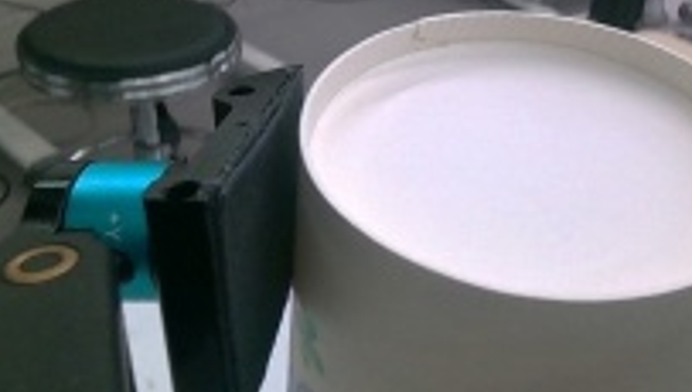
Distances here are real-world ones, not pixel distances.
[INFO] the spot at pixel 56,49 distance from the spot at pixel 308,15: 119.8cm.
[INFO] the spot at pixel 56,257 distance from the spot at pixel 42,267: 0.2cm.
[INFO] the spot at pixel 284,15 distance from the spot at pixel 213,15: 101.6cm.
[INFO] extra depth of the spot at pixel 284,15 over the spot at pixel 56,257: 211.9cm.
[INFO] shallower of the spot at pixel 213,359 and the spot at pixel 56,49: The spot at pixel 213,359.
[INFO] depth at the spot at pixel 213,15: 120.7cm.
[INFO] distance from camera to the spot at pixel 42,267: 7.2cm.
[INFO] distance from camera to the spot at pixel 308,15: 219.9cm.
